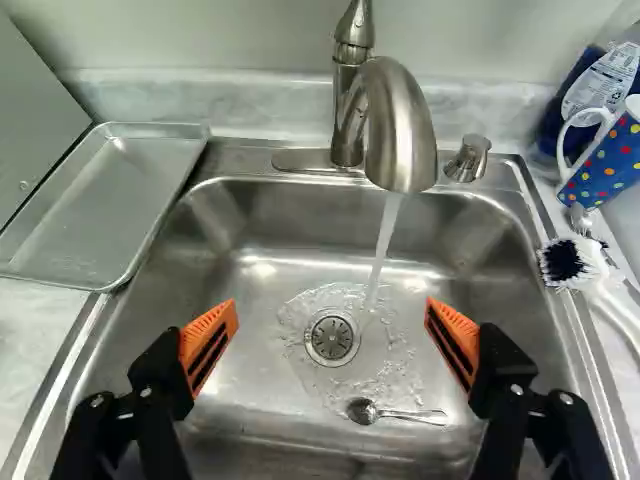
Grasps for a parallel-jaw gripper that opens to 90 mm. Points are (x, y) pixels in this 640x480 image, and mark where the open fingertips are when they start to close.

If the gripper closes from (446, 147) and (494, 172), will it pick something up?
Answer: Yes

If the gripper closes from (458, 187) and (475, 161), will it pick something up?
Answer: No

